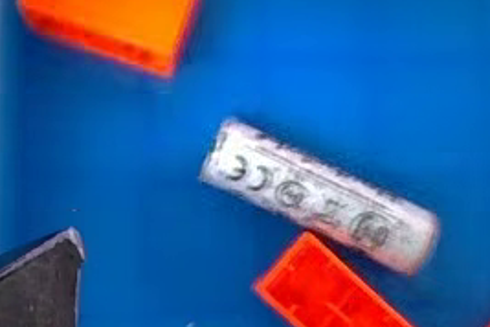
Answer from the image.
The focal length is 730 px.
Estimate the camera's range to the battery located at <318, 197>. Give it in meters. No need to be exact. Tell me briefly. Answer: The battery located at <318, 197> lies at roughly 0.14 m from the camera.
